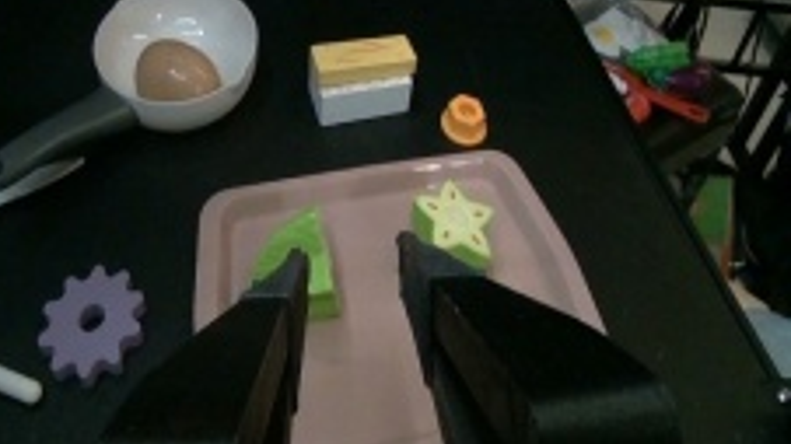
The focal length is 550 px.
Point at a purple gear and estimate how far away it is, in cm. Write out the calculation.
Pixel: (89, 333)
Edges: (50, 325), (138, 325)
Span in the image = 138 - 50 = 88 px
Physical span ≈ 4.7 cm
Depth = focal length · physical span / span in the image = 550 · 4.7 / 88 = 29.4 cm
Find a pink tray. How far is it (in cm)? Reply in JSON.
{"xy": [365, 403], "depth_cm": 28.9}
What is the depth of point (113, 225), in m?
0.34
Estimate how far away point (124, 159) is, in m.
0.38
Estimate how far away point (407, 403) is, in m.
0.29
